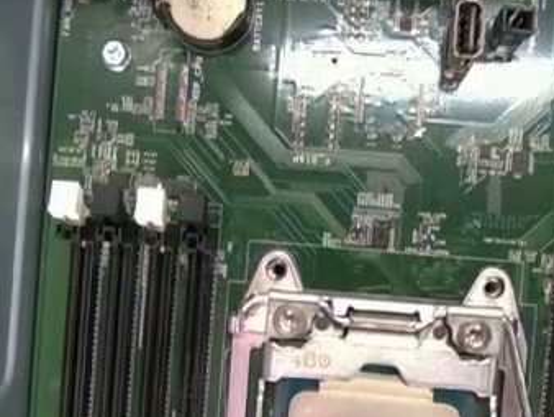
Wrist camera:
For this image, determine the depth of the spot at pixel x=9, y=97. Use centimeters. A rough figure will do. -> That's 16 cm.
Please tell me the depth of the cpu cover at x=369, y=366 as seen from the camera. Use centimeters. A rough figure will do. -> The cpu cover at x=369, y=366 sits about 16 cm away.
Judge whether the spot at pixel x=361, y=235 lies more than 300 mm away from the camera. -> No.
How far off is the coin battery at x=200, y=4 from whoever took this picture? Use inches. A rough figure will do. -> The depth is 7 in.
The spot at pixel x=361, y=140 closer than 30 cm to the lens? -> Yes.
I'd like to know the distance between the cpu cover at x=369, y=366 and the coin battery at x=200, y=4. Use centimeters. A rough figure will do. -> 10 cm
